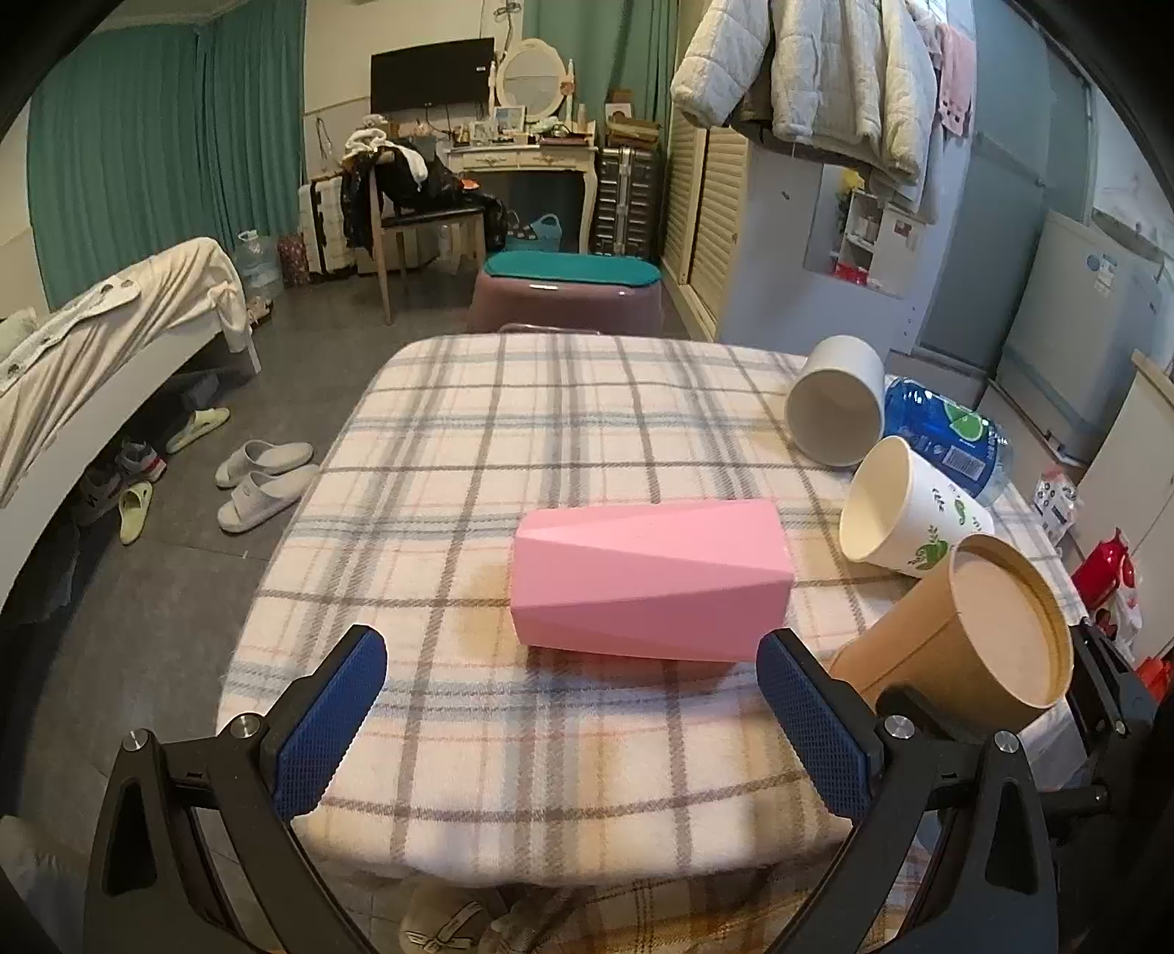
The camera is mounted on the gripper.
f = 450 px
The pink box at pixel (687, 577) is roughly 2.2 inches across.
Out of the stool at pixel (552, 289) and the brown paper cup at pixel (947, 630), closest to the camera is the brown paper cup.
